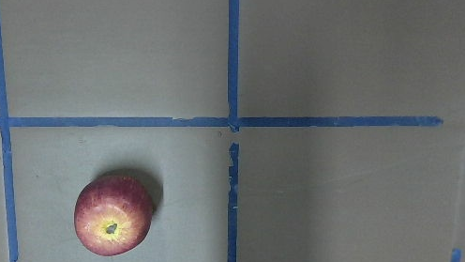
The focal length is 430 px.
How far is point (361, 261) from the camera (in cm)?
46.7
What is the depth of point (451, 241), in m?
0.459
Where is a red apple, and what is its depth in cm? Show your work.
Location: (113, 215)
Endpoints: (113, 175), (113, 255)
Size in pixels = 255 - 175 = 80 px
True size: about 7.6 cm
Distance from the camera = focal length * true size / size in pixels = 430 * 7.6 / 80 = 40.9 cm
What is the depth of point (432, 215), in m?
0.454
